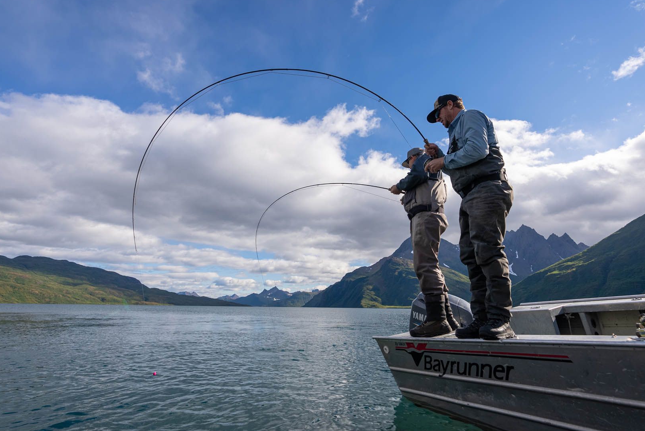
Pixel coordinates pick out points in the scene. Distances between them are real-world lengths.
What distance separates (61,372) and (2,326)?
32.3m

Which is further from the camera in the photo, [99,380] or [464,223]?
[99,380]

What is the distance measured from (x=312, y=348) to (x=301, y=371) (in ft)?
24.8

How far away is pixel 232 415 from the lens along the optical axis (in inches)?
264

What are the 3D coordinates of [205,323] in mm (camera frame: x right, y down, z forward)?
(-15878, 14724, 46806)

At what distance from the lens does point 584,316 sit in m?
6.60

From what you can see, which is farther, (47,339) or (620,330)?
(47,339)

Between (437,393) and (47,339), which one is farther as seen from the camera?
(47,339)

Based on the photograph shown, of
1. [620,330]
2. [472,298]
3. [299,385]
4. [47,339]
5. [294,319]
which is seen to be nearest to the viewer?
[472,298]

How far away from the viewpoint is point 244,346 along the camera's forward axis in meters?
18.9

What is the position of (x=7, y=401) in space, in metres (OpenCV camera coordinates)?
(-7.12, 4.20, 7.85)

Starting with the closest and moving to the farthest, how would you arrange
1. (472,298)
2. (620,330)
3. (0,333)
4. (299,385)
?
(472,298), (620,330), (299,385), (0,333)

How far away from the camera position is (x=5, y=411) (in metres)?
7.14

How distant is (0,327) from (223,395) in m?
37.5

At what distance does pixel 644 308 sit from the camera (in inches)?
233

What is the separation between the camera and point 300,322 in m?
55.5

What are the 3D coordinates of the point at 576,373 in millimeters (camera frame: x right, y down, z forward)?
(3034, 1877, 4046)

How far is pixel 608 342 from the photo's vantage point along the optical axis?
373 centimetres

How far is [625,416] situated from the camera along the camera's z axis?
374 centimetres

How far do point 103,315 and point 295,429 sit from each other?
82711 millimetres

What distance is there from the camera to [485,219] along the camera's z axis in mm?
4714

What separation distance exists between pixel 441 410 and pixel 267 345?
15.1 meters

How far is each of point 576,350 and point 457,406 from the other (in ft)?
7.74
